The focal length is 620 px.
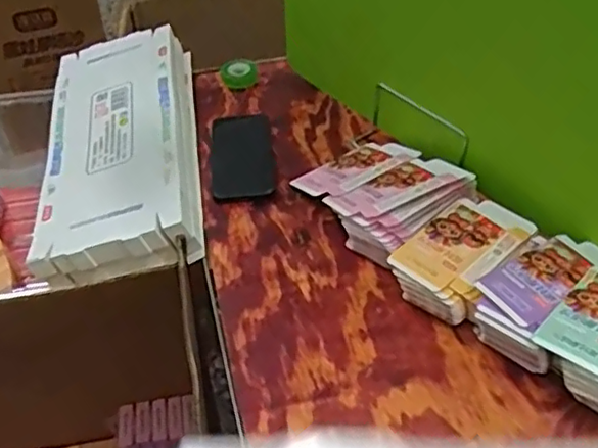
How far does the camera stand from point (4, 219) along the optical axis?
0.960 metres

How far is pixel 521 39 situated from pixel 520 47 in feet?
0.039

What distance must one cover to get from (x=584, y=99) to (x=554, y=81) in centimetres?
5.3

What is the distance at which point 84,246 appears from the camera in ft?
2.217

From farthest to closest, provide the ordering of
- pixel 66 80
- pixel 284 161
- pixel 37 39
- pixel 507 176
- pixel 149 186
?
pixel 37 39
pixel 507 176
pixel 66 80
pixel 284 161
pixel 149 186

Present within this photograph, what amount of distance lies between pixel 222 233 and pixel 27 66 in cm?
121.1

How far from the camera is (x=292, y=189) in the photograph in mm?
775

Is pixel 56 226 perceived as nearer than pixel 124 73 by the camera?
Yes

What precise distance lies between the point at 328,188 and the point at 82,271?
302mm

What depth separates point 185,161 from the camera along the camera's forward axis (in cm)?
76.8

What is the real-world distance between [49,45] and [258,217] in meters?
1.163

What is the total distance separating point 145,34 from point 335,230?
1.522 ft

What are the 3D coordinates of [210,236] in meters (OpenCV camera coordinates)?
(-0.106, 0.014, 0.733)

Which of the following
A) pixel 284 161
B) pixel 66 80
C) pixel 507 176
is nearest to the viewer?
pixel 284 161

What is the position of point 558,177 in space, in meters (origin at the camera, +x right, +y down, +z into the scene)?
(0.404, -0.074, 1.003)

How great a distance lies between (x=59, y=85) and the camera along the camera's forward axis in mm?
896

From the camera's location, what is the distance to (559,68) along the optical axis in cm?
94.4

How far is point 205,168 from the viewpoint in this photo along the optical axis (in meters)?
0.804

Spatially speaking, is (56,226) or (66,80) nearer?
(56,226)

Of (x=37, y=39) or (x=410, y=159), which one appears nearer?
(x=410, y=159)

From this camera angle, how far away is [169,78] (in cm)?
85.0

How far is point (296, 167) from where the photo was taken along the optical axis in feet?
2.632

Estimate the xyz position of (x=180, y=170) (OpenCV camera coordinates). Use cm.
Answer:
(-14.2, -6.4, 73.8)
